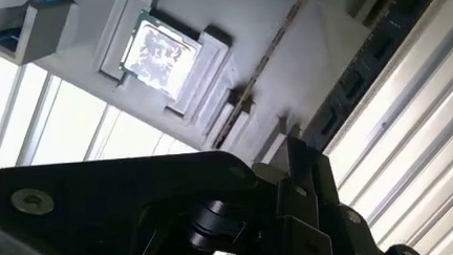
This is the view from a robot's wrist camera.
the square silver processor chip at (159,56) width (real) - 36 millimetres
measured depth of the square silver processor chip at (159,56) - 236 millimetres
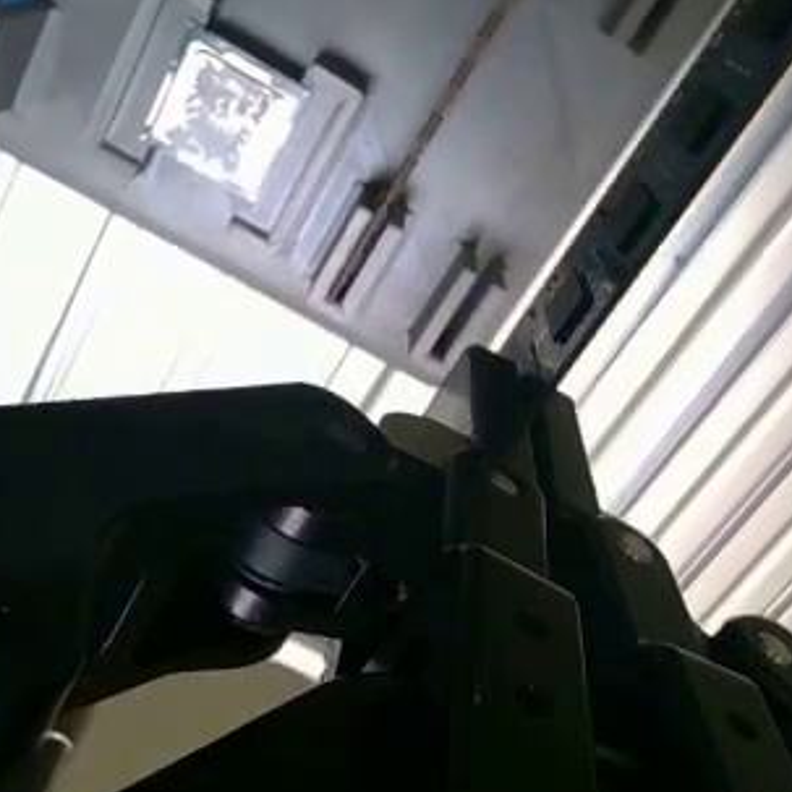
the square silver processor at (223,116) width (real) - 36 millimetres
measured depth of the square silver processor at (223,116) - 294 millimetres
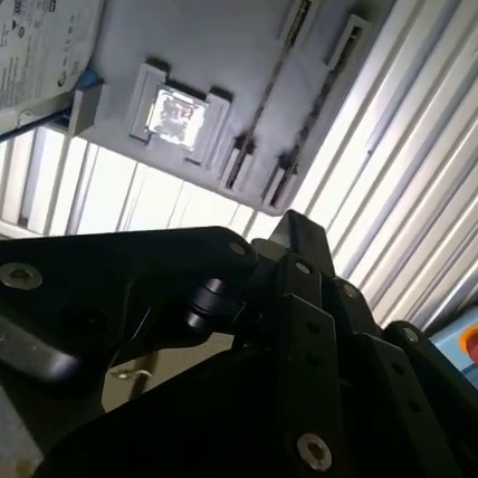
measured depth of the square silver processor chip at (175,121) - 314 millimetres
